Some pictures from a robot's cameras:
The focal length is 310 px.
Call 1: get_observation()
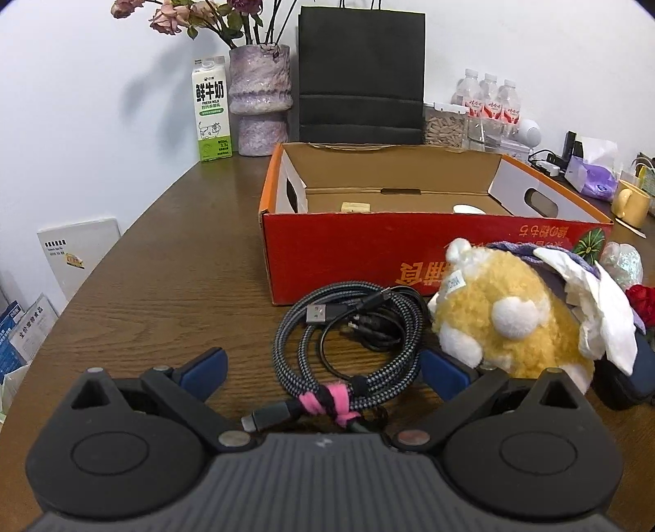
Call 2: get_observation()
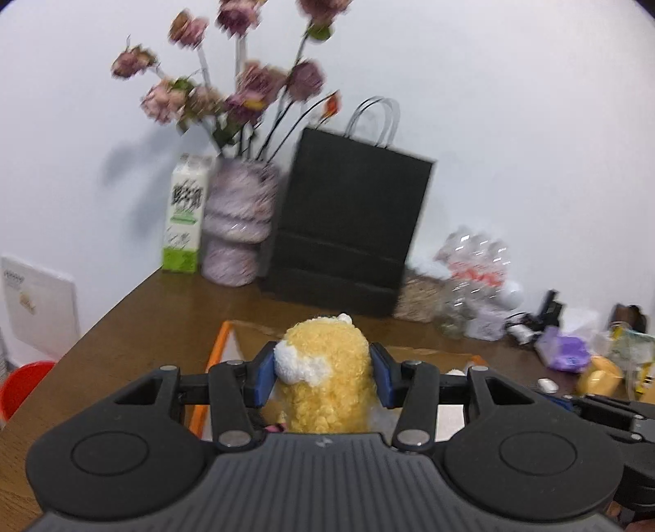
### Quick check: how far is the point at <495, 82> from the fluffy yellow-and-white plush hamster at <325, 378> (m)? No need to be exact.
0.80 m.

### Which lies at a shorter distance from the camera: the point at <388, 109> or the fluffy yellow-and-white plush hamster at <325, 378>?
The fluffy yellow-and-white plush hamster at <325, 378>.

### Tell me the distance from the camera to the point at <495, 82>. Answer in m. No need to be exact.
0.56 m.

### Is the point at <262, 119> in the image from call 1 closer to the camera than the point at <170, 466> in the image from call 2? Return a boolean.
False

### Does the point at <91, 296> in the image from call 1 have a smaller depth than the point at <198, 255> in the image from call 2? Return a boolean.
True

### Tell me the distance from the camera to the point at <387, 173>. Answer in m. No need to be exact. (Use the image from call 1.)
0.39 m.

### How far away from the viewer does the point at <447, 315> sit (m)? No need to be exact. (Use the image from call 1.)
0.13 m.

